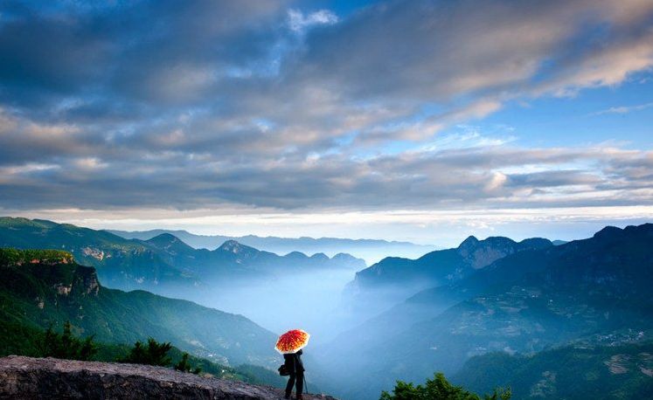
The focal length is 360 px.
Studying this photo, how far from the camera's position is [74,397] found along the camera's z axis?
20.3 m

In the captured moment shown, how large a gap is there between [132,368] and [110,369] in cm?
119

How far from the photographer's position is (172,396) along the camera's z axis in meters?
20.4

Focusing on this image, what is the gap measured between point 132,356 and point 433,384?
39.5 m

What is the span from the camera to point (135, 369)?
21.9 meters

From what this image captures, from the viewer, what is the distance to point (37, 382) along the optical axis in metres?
20.3

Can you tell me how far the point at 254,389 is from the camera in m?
22.3

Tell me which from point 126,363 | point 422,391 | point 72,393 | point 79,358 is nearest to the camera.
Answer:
point 72,393

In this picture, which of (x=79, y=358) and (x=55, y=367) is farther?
(x=79, y=358)

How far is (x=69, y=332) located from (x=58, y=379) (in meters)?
39.1

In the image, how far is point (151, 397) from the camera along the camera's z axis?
67.1ft

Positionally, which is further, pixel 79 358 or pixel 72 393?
pixel 79 358

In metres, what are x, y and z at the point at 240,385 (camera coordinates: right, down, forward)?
(-5.40, 11.71, 22.70)

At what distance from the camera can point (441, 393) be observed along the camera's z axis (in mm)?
28188

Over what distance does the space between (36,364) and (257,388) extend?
12995 mm

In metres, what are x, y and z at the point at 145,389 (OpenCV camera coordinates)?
(-10.27, 10.79, 20.44)

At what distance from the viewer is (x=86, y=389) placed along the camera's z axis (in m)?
20.3

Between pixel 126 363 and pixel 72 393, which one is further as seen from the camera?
pixel 126 363

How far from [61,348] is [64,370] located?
123 ft

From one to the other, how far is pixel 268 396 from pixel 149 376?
23.0ft

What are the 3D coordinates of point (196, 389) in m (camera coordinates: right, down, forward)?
(-7.41, 10.81, 20.48)

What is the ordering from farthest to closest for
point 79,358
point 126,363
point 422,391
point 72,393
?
point 79,358, point 422,391, point 126,363, point 72,393

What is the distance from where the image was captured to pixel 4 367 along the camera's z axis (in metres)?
20.3
